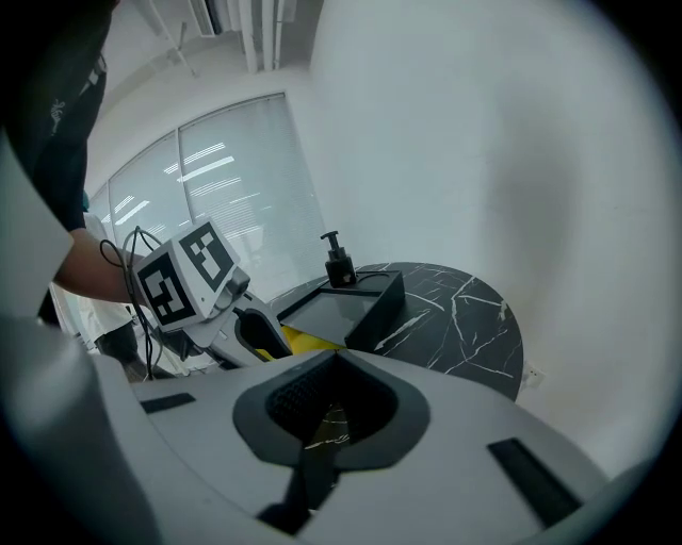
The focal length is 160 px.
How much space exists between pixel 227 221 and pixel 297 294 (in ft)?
3.49

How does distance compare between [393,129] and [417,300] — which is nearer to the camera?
[417,300]

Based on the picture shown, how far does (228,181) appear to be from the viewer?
3.662ft

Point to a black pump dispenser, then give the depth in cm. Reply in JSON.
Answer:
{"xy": [339, 262], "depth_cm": 39.8}

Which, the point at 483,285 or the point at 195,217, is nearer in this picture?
the point at 483,285

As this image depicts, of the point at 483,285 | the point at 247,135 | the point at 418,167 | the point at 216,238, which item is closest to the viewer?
the point at 216,238

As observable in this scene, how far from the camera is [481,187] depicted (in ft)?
1.14

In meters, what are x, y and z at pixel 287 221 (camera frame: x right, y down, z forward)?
(-0.447, -0.410, 1.309)

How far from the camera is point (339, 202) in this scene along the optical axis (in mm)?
1324

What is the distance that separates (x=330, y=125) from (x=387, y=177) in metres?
0.83

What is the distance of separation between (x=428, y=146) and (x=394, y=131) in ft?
0.68

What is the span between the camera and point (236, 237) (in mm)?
1230

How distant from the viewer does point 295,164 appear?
48.09 inches

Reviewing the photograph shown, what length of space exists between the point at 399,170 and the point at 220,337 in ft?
2.68

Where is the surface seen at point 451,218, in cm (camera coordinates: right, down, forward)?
(39.5, -18.0, 48.6)

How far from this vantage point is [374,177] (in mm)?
808

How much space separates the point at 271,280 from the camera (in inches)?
45.51

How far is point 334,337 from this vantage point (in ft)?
0.82
